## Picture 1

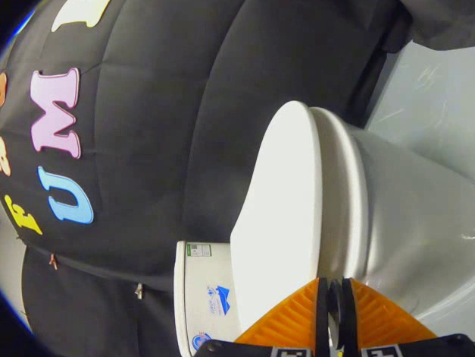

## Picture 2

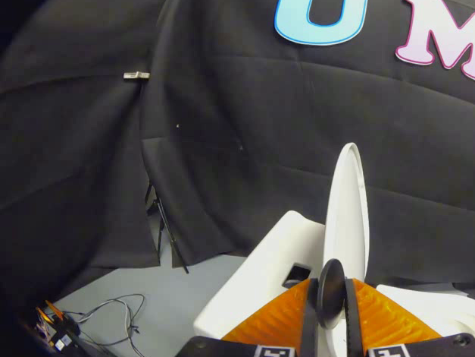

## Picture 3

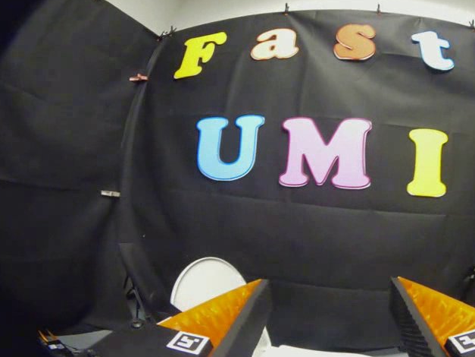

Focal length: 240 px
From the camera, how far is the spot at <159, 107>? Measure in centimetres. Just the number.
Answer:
129.8
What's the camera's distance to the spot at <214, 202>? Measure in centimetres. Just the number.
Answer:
113.8
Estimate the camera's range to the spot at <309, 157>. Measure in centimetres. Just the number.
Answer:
94.8
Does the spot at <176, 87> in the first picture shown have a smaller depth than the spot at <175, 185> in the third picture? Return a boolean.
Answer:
True
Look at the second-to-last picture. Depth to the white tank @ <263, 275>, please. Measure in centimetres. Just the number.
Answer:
40.4
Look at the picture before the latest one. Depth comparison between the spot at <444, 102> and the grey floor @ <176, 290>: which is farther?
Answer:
grey floor @ <176, 290>
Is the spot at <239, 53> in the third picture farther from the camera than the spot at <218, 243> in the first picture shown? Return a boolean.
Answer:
True
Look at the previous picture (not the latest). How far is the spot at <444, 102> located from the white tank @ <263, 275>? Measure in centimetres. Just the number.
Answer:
75.7
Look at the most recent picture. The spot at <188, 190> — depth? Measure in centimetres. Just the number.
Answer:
119.9
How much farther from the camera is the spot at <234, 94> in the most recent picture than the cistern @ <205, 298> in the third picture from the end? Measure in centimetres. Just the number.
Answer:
58.6
